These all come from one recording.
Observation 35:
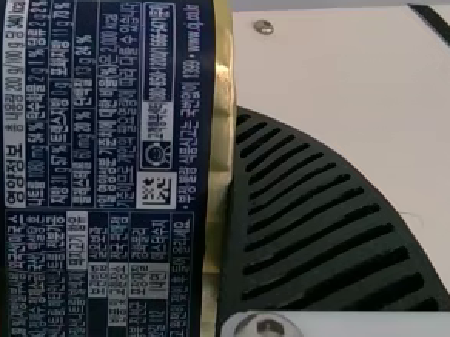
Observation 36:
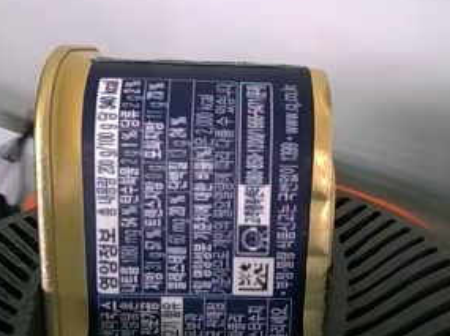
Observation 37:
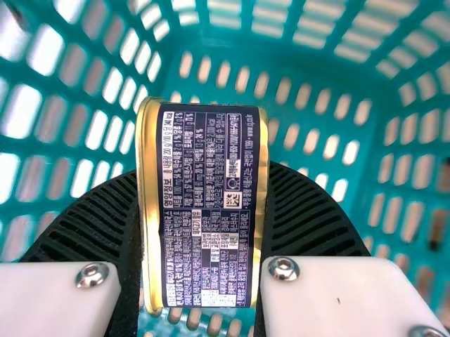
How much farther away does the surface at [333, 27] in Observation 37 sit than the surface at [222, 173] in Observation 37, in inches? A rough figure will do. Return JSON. {"value_in": 4}
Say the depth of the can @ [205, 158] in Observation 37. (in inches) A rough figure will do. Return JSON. {"value_in": 4}
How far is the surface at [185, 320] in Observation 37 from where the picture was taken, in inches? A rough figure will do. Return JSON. {"value_in": 10}
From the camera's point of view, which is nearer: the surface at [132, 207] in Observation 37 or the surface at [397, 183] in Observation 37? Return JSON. {"value": "surface at [132, 207] in Observation 37"}
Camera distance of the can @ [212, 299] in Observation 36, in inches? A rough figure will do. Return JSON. {"value_in": 4}
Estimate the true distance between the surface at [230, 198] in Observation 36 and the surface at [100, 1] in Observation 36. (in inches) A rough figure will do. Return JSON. {"value_in": 21}
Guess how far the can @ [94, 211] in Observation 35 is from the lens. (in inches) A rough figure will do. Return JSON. {"value_in": 4}
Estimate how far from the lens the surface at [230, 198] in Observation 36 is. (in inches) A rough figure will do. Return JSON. {"value_in": 4}
